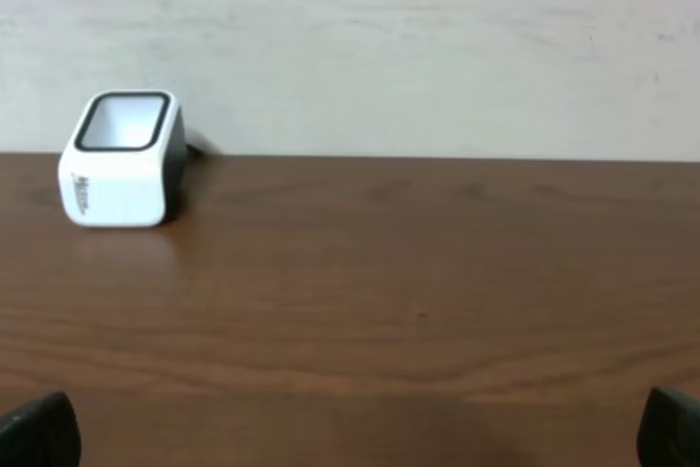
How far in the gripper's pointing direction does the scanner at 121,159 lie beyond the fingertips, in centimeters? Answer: 36.9 centimeters
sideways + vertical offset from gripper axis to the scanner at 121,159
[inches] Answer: left: 7.5 inches and down: 2.3 inches
